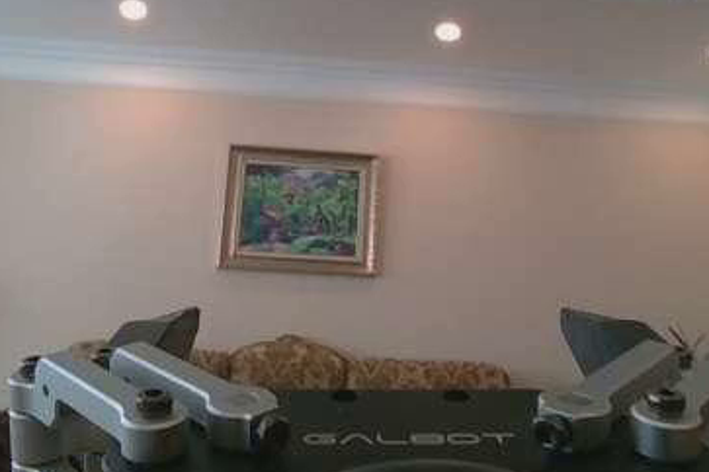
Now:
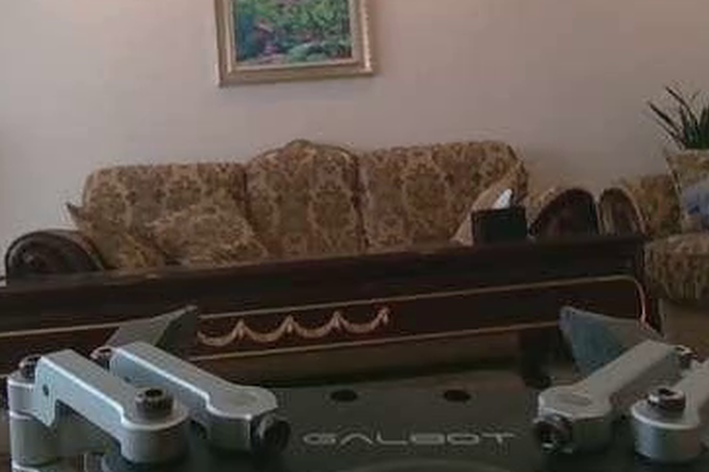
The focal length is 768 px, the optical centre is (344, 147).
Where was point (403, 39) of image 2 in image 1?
[408, 244]
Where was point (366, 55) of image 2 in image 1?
[369, 255]
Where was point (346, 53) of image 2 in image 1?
[350, 251]
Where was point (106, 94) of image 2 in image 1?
[103, 261]
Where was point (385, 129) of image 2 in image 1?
[380, 335]
